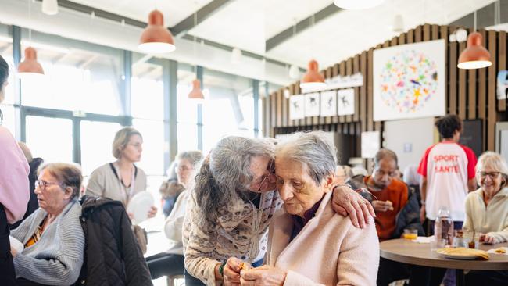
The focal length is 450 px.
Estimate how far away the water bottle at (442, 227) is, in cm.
309.6
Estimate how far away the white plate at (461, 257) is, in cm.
267.6
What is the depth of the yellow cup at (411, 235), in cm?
357.8
